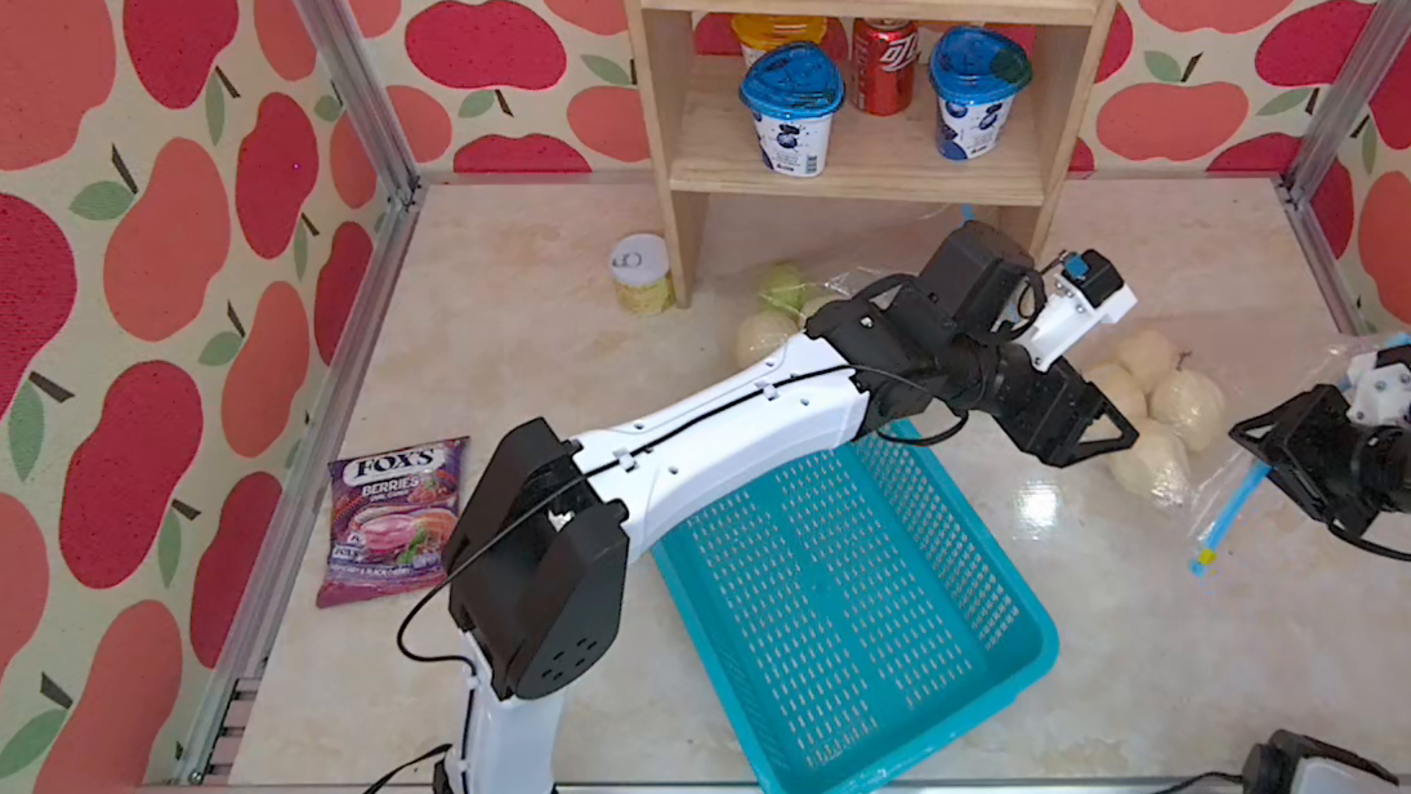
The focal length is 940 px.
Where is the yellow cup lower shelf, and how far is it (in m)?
(757, 34), 0.925 m
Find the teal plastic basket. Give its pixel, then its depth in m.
(857, 620), 0.879 m
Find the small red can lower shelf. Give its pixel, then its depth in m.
(885, 53), 0.923 m
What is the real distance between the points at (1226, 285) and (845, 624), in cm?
62.1
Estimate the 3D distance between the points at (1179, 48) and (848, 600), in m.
0.743
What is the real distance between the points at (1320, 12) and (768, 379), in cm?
87.7
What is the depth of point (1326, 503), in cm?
69.8
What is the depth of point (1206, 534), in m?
0.778
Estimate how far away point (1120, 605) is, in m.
0.897
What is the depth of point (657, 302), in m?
1.078
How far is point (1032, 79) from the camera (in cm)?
88.6
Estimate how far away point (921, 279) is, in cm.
64.0
